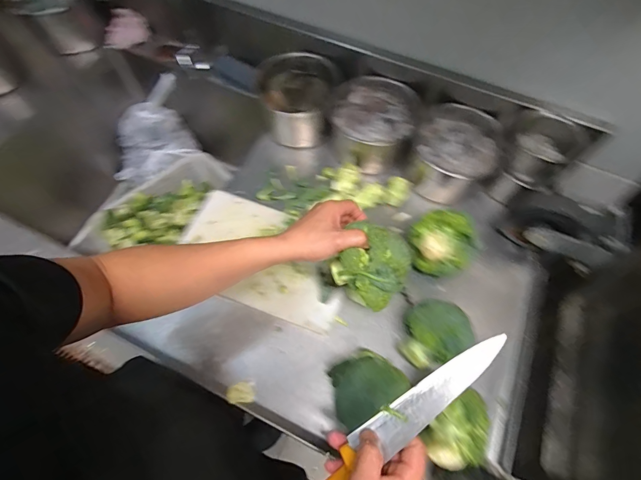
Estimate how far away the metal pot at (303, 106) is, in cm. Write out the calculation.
Opposite edges: (298, 51), (298, 148)
True span ~ 21.3 cm
Span in the image = 148 - 51 = 97 px
Focal length ~ 340 px
Distance = focal length * true span / span in the image = 340 * 21.3 / 97 = 74.7 cm
